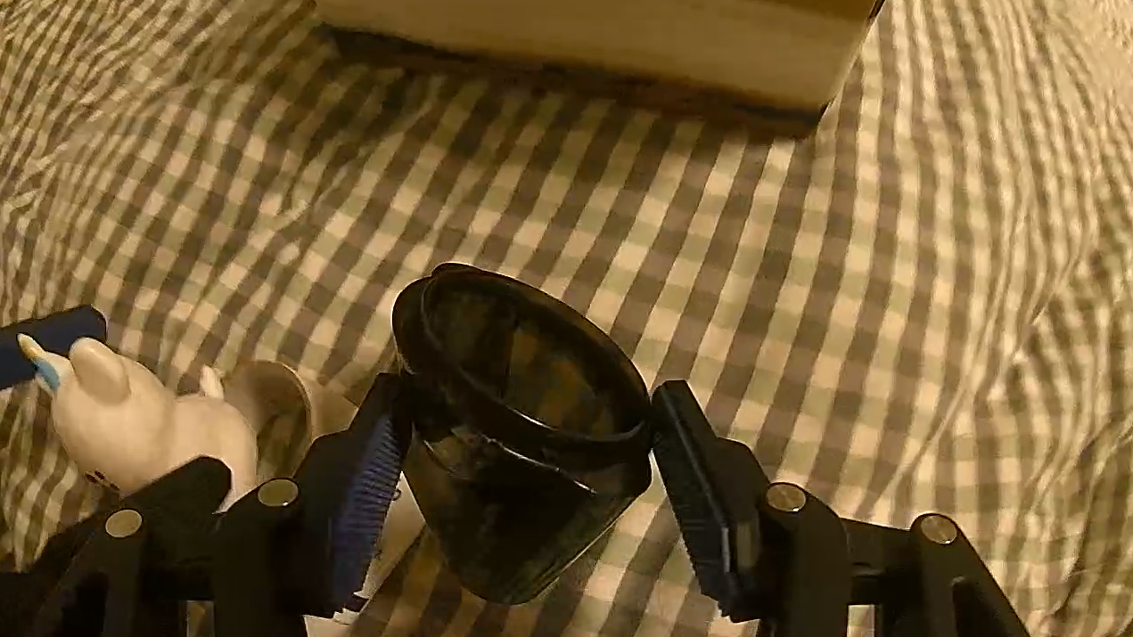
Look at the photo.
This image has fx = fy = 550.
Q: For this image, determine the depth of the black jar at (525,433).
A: The black jar at (525,433) sits 90mm from the camera.
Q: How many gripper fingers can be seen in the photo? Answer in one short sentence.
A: There are two gripper fingers.
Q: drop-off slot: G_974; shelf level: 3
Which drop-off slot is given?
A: Slot G_974
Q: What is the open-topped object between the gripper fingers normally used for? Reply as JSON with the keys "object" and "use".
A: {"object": "shiny black cup-like container", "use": "holding things inside it"}
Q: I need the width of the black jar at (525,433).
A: To grasp the black jar at (525,433), the gripper must open about 45mm.
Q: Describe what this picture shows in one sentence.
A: A gripper holds its two fingers around a shiny black container above a checkered cloth, with a white figurine, another cup-like object and part of a box nearby.
